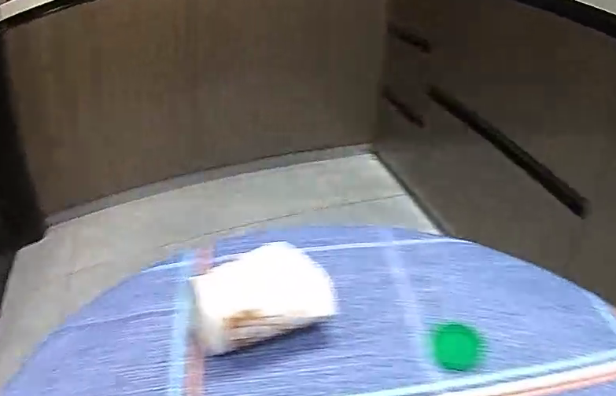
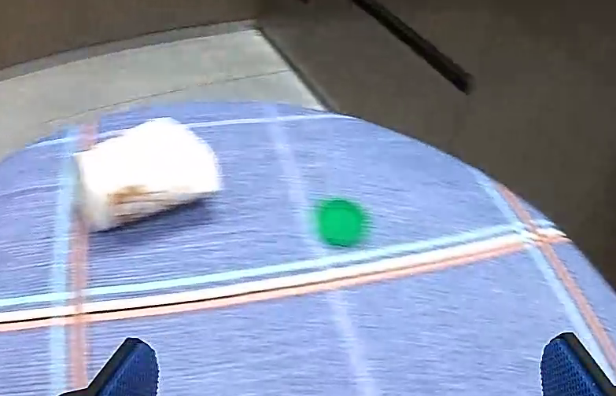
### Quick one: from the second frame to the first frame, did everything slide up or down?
Down.

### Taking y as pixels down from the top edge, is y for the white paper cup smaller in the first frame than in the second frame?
No.

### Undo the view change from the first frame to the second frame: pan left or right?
Left.

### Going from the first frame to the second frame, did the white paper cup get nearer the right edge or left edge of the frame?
Left edge.

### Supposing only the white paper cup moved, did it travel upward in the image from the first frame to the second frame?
Yes.

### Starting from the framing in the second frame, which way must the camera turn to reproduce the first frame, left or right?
Left.

